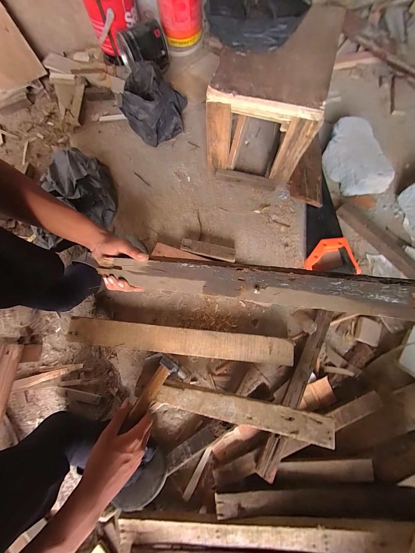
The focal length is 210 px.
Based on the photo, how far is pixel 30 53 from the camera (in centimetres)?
68.0

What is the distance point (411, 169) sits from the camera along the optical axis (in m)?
0.606

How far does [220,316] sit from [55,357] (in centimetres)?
42.4

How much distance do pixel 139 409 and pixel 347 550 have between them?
403 millimetres

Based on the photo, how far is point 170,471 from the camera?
0.392 metres

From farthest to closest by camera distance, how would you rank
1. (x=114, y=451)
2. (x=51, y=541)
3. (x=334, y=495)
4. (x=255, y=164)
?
(x=255, y=164) > (x=334, y=495) > (x=114, y=451) > (x=51, y=541)

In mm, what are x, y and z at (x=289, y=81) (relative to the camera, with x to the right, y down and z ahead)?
(160, -380, 401)

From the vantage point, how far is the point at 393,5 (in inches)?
30.87

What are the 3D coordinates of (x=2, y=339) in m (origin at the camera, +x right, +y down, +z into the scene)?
(-0.462, 0.142, 0.463)

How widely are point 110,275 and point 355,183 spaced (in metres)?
0.635

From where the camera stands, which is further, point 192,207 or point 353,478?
point 192,207

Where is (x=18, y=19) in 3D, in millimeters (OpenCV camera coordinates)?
(-612, -832, 666)

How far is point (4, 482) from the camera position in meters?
0.249

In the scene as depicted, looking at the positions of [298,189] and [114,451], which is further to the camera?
[298,189]

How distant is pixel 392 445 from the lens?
1.398 ft

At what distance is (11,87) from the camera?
2.355ft

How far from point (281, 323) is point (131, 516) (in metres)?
0.462

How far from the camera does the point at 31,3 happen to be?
653 millimetres

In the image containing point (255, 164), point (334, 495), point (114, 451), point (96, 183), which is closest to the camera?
point (114, 451)

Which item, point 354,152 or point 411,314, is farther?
point 354,152

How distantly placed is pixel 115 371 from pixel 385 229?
78.0 centimetres

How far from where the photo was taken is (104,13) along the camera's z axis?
1.950 ft

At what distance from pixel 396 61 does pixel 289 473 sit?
117.2 cm
